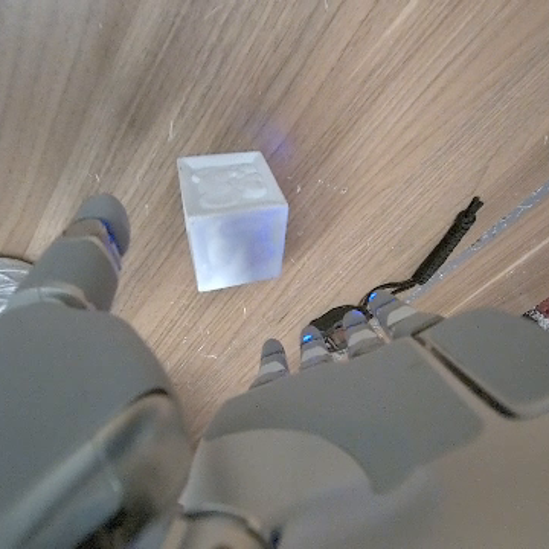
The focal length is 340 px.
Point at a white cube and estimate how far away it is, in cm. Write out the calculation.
Position in the image: (234, 200)
Edge pixels: (187, 225), (287, 211)
Size in pixels = √((287 − 187)² + (225 − 211)²) = 101 px
True size ≈ 5.0 cm
Distance = focal length × true size / size in pixels = 340 × 5.0 / 101 = 16.8 cm
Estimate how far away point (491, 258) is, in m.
0.381
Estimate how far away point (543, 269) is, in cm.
44.1
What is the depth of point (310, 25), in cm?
16.8
